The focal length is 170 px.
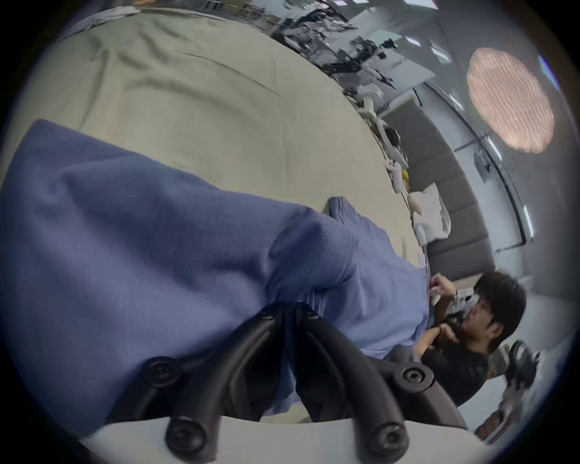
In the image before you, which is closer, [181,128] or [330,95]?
[181,128]

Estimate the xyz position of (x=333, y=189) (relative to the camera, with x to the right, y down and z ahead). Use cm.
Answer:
(5.2, -5.1, 19.6)

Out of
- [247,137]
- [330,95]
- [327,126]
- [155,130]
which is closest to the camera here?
[155,130]

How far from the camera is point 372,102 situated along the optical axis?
24.87 inches

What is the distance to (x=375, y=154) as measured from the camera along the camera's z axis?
448 millimetres

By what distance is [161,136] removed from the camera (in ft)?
0.250

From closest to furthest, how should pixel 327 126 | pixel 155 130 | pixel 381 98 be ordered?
pixel 155 130, pixel 327 126, pixel 381 98

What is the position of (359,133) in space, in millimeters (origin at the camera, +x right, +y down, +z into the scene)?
(199, -285, 413)

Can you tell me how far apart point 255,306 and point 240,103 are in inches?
6.94

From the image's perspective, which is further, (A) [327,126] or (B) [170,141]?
(A) [327,126]

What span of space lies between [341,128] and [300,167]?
0.238 meters

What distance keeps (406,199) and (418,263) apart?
295 mm

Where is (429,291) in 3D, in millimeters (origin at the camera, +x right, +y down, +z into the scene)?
(508, 216, 464)

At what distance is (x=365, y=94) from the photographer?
623 millimetres

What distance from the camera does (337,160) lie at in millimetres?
228

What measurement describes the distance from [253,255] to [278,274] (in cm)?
2.1

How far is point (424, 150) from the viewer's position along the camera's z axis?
27.11 inches

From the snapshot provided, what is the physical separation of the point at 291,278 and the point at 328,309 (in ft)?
0.129

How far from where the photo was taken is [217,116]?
0.362ft

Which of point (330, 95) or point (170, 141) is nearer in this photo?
point (170, 141)

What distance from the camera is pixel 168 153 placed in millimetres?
78

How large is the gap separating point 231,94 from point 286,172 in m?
0.103

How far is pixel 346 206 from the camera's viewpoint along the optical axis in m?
0.191
